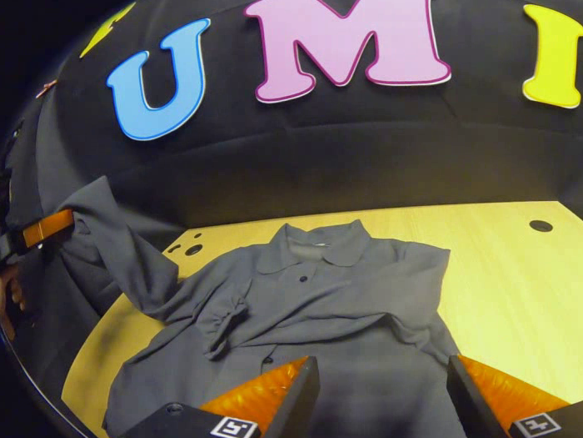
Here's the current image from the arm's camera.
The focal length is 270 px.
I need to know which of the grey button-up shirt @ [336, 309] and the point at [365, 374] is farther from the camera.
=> The grey button-up shirt @ [336, 309]
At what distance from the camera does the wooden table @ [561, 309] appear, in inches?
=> 8 in
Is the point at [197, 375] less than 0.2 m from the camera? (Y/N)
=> N
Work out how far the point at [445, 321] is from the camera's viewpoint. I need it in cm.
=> 27 cm
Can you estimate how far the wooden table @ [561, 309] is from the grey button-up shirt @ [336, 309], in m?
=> 0.31 m
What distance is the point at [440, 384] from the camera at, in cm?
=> 19 cm
